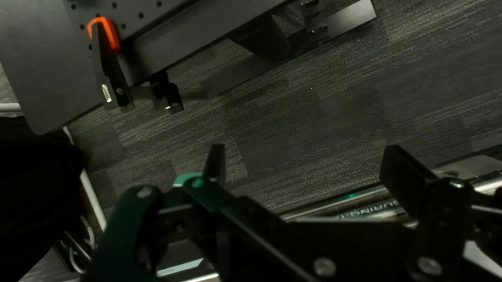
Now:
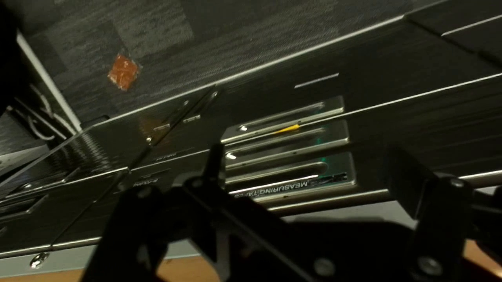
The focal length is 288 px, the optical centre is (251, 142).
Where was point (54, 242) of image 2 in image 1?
out of view
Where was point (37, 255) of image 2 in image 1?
out of view
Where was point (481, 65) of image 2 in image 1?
out of view
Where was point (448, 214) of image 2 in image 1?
on the gripper
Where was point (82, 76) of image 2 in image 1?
hidden
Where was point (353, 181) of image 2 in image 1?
out of view
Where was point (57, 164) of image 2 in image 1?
out of view
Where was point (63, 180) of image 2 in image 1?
out of view
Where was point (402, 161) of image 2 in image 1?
on the gripper
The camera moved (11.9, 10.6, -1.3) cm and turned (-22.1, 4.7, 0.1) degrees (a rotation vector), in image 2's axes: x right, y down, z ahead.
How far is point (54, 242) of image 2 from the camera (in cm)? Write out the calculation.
Same point in image 1: out of view, so can't triangulate
Depth ≈ 39.9 cm
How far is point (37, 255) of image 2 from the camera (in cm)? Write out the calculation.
Same point in image 1: out of view, so can't triangulate
Depth ≈ 38.5 cm
